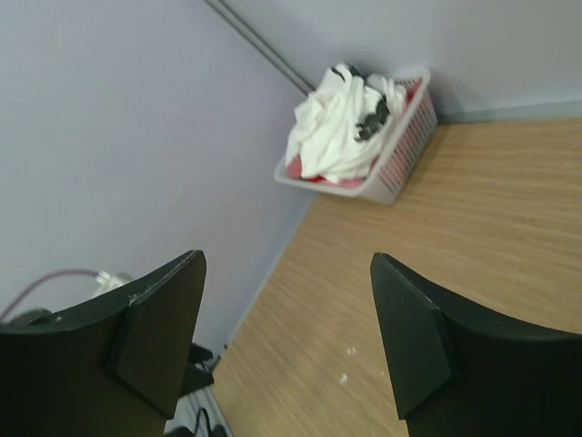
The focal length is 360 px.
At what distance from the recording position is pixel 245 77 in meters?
0.799

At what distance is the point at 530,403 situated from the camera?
2.19 inches

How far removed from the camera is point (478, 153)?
1.835 feet

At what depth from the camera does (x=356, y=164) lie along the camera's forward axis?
60.9 cm

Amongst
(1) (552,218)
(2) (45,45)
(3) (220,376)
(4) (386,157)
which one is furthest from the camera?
(3) (220,376)

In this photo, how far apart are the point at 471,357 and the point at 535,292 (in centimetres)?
41.8

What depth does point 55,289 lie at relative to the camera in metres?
0.718

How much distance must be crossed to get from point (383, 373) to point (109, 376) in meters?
0.489

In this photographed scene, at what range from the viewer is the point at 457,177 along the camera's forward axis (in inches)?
22.39

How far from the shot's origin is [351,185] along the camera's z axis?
2.050 ft

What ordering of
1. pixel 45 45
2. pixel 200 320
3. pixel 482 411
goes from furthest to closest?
pixel 200 320, pixel 45 45, pixel 482 411

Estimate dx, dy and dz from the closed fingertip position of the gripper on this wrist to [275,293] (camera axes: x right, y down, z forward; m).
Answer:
(-0.033, 0.147, 0.632)

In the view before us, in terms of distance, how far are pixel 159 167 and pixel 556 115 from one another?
705 mm

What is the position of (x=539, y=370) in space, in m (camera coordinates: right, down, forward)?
(0.035, 0.022, 0.050)

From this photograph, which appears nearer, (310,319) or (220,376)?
(310,319)

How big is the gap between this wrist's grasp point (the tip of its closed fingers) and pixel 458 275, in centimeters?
41.0

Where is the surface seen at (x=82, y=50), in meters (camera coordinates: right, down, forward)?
(-0.387, -0.308, 0.649)

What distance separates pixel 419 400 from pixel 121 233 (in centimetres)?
76.4

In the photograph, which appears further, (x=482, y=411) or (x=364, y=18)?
(x=364, y=18)

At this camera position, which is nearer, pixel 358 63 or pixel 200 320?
pixel 358 63

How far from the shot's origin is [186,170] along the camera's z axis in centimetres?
78.4

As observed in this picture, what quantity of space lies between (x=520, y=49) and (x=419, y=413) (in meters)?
0.535

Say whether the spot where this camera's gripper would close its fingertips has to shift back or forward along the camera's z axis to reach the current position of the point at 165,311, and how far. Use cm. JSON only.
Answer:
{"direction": "back", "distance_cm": 4.5}

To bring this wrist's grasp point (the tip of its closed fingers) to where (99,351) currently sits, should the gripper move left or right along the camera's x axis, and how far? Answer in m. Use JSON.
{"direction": "left", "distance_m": 0.035}

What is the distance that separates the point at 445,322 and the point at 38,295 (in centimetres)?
84.2

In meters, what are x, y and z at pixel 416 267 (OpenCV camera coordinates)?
(0.190, 0.075, 0.541)

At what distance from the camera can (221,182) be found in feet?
2.703
